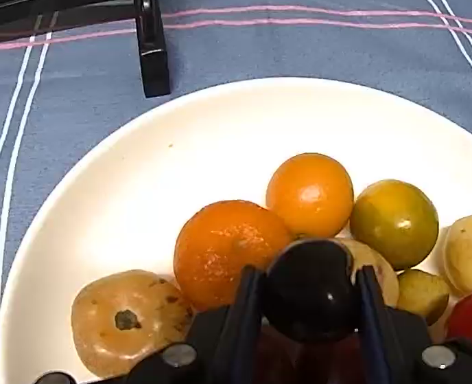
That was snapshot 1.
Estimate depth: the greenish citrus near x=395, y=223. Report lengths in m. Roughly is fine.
0.16 meters.
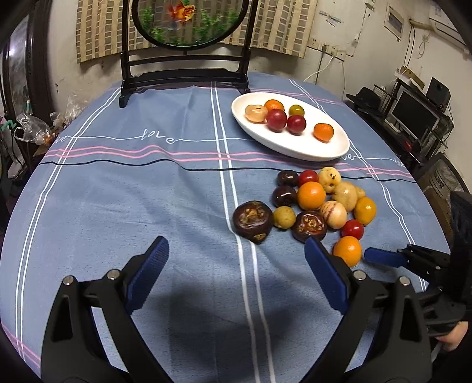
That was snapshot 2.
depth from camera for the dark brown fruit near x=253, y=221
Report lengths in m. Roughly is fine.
0.18 meters.
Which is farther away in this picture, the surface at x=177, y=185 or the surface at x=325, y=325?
The surface at x=177, y=185.
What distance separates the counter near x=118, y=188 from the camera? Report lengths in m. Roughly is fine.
0.20 meters.
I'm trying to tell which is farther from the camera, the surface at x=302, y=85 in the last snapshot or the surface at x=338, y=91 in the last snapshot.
The surface at x=338, y=91 in the last snapshot.
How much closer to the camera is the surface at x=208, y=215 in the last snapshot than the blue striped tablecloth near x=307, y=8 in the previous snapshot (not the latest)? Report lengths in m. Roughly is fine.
0.08 meters.
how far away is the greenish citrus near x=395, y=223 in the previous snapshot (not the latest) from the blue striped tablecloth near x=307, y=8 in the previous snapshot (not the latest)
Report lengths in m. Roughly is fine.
0.19 meters.
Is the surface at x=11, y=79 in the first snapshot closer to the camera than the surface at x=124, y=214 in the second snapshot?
Nope.
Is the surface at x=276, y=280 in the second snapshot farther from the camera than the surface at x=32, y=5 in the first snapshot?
Nope.
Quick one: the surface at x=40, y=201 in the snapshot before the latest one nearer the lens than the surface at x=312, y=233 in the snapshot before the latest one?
Nope.
